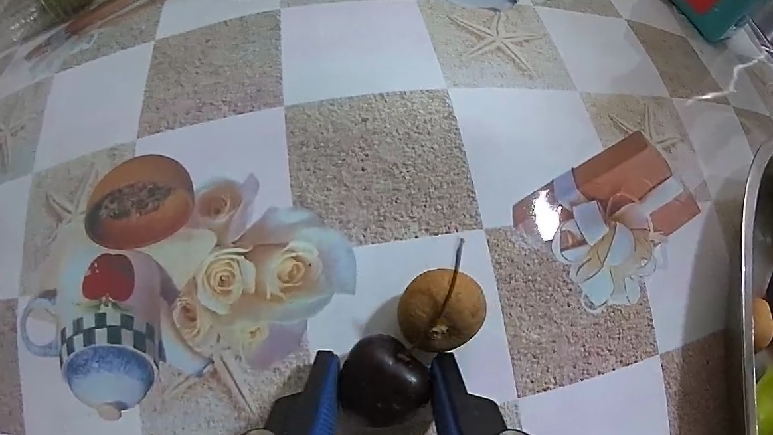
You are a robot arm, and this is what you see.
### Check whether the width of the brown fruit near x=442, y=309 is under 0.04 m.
yep

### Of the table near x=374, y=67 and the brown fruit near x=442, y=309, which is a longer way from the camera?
the table

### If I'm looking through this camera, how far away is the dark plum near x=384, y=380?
11.0 cm

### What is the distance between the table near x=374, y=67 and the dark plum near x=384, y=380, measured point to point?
12.5 cm

